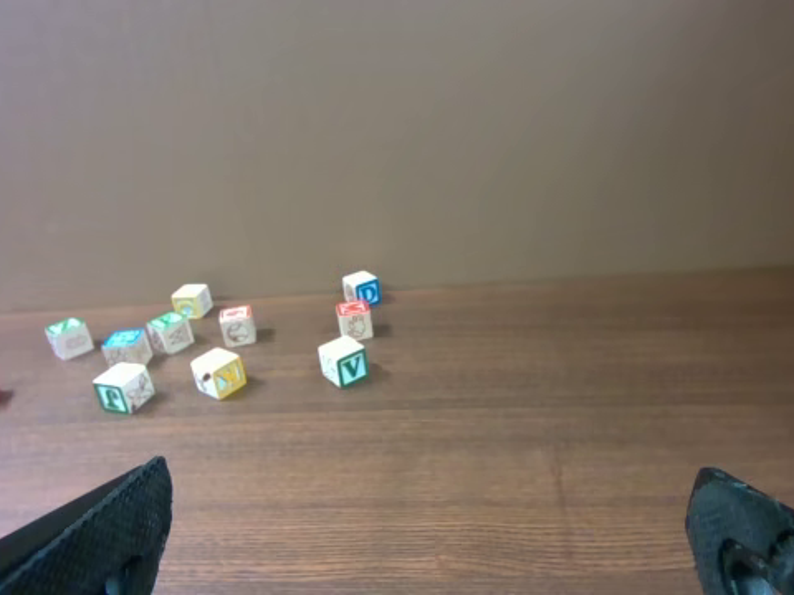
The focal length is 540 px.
Q1. Do you know how wide the cube seen at <124, 387> is? Report lengths in mm. No need to be exact. Answer in a sentence.
A1. It's about 44 mm across.

Q2. Depth estimate for the cube seen at <124, 387>, please. Report lengths in mm. No need to be exact. Tell me briefly.
A2. 435 mm or so.

